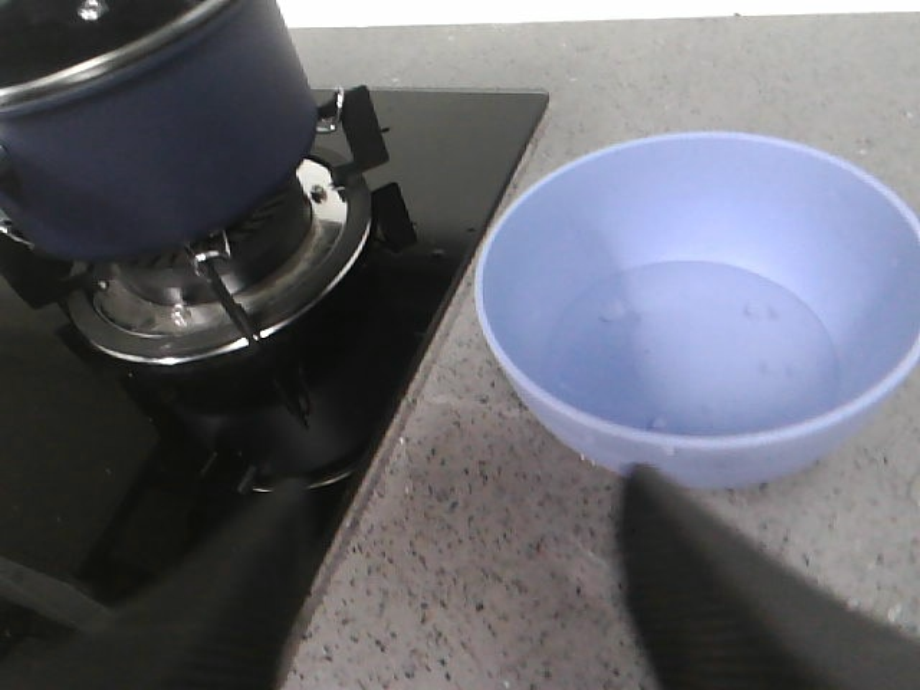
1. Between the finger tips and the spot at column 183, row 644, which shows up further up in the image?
The finger tips are further up in the image.
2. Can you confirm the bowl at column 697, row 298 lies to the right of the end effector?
yes
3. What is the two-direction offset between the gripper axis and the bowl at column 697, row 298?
It's 10.3 cm right and 2.3 cm down in the gripper's frame.
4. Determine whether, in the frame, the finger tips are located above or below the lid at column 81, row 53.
In the frame, the finger tips are below the lid at column 81, row 53.
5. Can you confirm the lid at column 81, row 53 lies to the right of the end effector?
no
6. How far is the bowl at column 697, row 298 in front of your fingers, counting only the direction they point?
Still 19.0 cm.
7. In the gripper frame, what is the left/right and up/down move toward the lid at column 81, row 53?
To line the gripper up with the lid at column 81, row 53 in its own frame, it should move 13.6 cm left and 7.4 cm up.
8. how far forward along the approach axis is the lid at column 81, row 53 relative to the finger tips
Estimated 17.6 cm.
